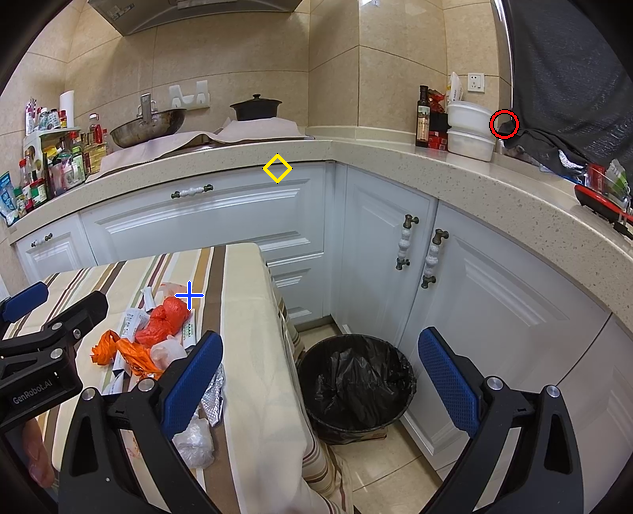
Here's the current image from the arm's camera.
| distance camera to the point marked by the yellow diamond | 63.5 cm |
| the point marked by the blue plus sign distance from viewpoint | 38.2 cm |
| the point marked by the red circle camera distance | 57.9 cm |
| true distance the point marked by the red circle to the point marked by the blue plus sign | 109.0 cm |
